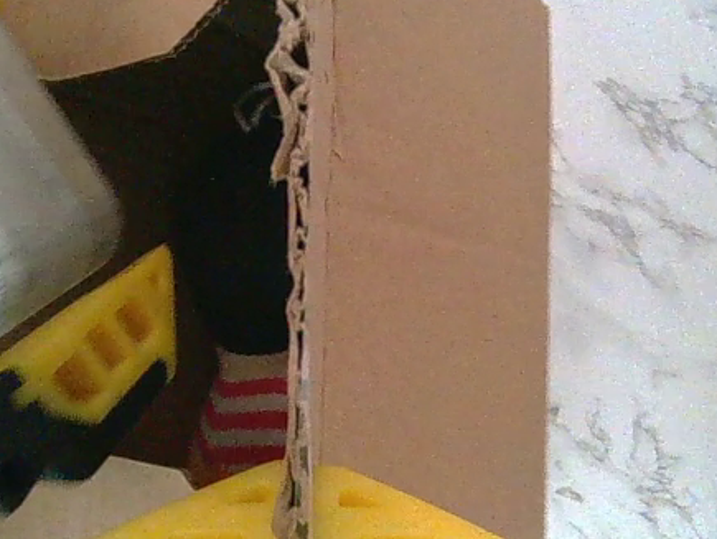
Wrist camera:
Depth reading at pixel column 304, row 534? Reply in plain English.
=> 7.0 cm or so.
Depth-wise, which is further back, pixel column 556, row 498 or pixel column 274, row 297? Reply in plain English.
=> Pixel column 556, row 498, by depth.
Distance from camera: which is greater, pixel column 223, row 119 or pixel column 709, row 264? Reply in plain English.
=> It would be pixel column 709, row 264.
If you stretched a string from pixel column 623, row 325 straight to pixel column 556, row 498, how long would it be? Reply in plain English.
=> About 10.8 cm, straight-line.
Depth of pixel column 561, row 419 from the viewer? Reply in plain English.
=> I'd estimate 38.6 cm.
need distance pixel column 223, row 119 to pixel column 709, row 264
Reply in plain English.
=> About 31.3 cm apart.
